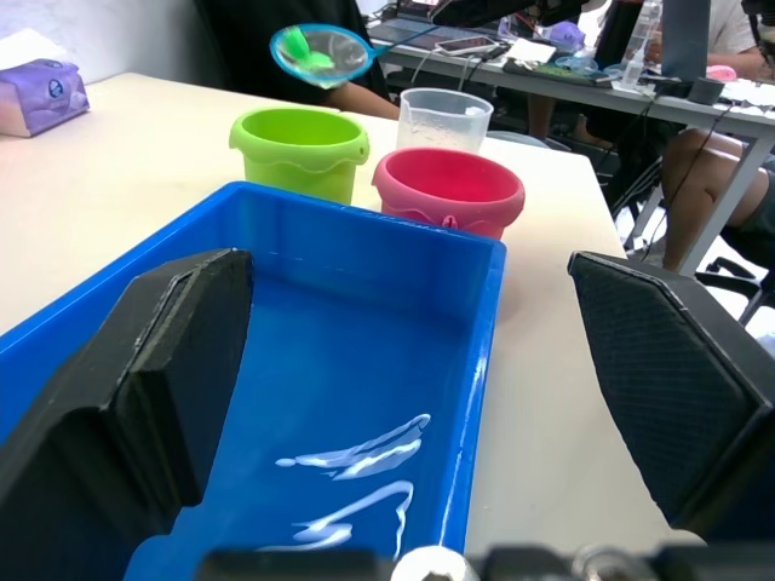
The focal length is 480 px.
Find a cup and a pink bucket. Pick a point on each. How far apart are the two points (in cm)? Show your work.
Cup: at (297, 150), depth ≈ 35.1 cm
Pink bucket: at (461, 190), depth ≈ 39.7 cm
Offset in the image plane ≈ 13.0 cm
Depth offset = 39.7 - 35.1 = 4.6 cm
Distance = sqrt(offset in the image plane^2 + depth offset^2) = sqrt(13.0^2 + 4.6^2) = 13.8 cm
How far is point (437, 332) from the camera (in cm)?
32.2
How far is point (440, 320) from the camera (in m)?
0.322
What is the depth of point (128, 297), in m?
0.067
